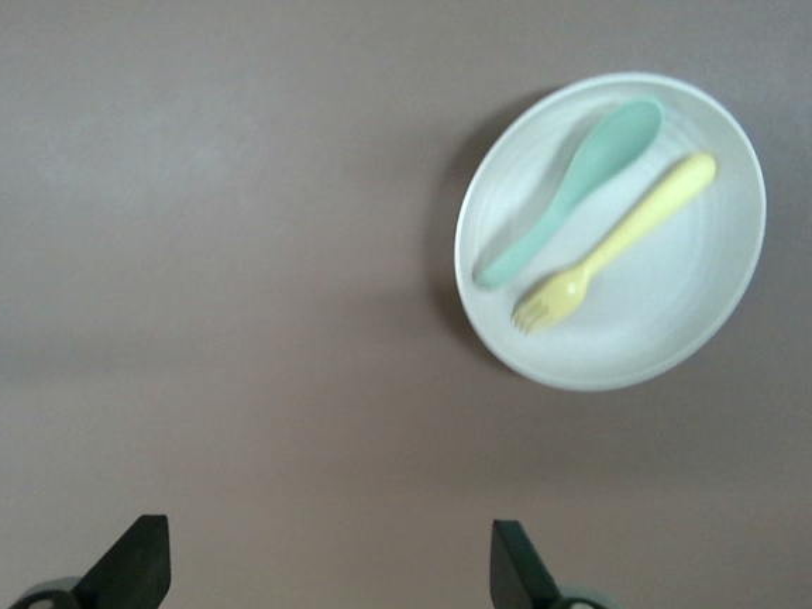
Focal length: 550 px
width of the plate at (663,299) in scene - 20.2cm
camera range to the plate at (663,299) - 38.3cm
